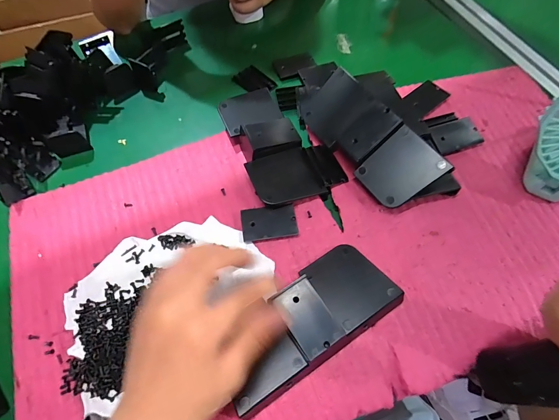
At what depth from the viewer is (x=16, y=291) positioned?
0.31 meters

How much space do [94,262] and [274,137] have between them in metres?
0.22

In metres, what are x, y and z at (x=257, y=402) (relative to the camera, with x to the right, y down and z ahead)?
(-0.017, 0.150, 0.242)

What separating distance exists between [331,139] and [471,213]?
165mm

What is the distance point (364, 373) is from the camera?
0.26 m

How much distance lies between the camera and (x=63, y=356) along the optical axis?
27.5 centimetres

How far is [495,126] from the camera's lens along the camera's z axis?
38.1 cm

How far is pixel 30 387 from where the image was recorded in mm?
265

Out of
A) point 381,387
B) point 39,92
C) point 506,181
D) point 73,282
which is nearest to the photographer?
point 381,387

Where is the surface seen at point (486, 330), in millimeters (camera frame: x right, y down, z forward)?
(183, 106, 274)

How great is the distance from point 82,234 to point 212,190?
140mm

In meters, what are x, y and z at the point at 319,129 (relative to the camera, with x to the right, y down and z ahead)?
(0.047, -0.093, 0.369)

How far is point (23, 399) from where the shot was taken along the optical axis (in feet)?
0.86

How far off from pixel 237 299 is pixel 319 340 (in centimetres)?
8.0

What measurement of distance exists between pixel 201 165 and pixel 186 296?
199 millimetres

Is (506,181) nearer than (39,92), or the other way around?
(506,181)

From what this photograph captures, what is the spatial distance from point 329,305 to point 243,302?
9.3cm

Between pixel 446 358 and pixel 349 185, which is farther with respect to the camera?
pixel 349 185

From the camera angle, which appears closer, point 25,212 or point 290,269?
point 290,269

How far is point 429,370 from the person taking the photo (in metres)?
0.26

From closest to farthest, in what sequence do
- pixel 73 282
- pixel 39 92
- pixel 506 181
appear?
pixel 73 282 → pixel 506 181 → pixel 39 92

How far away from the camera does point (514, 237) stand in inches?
12.24

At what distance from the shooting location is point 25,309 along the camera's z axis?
0.30m
